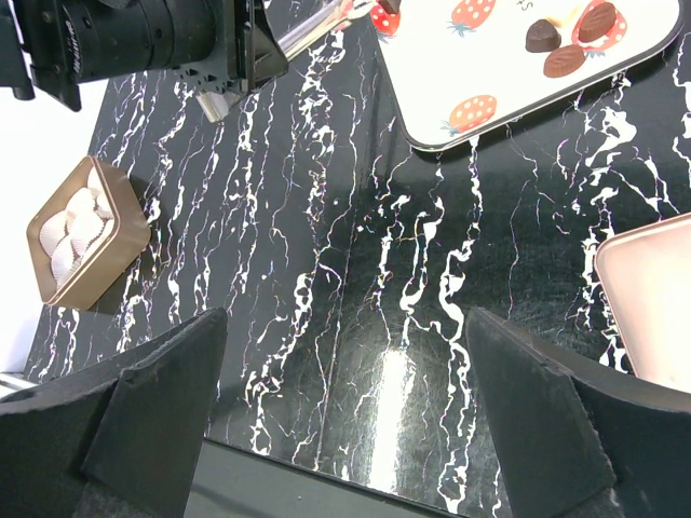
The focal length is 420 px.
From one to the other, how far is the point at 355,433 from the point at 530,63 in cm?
41.0

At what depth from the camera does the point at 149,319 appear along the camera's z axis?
0.593m

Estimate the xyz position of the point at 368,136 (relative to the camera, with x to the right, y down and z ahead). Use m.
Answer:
(0.022, -0.150, 0.497)

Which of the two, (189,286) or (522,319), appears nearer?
(522,319)

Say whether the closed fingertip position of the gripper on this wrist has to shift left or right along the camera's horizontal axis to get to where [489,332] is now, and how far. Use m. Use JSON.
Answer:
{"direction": "right", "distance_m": 0.044}

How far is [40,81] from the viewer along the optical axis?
23.7 centimetres

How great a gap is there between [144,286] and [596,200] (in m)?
0.580

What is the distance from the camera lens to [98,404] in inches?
2.94

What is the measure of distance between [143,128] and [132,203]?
0.503ft

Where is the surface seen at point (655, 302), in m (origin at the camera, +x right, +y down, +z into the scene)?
(0.239, 0.030, 0.326)

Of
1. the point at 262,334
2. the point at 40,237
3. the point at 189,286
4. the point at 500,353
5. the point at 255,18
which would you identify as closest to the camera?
the point at 500,353

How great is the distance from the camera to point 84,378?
86 millimetres

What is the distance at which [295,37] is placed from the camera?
40.0 centimetres

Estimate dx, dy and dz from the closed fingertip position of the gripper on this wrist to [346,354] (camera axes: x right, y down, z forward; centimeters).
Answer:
(-0.2, 7.5, 29.3)

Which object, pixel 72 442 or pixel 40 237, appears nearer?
pixel 72 442

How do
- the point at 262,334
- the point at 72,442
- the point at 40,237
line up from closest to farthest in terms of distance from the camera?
the point at 72,442 → the point at 262,334 → the point at 40,237

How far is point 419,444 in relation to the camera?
1.265 ft

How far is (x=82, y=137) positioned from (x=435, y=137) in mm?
719

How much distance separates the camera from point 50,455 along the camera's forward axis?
63 mm

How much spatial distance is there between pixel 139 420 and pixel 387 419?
1.135 ft

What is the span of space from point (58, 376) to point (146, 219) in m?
0.284

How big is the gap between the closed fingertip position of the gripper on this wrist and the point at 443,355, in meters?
0.271

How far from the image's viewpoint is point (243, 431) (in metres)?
0.476

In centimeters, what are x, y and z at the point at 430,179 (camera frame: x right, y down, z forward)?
(8.5, -8.9, 44.6)

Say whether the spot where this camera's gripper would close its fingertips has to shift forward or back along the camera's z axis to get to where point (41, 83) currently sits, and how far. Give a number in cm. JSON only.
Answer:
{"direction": "forward", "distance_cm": 8.9}

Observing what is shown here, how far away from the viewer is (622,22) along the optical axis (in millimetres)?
386

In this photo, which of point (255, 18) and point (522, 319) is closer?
point (255, 18)
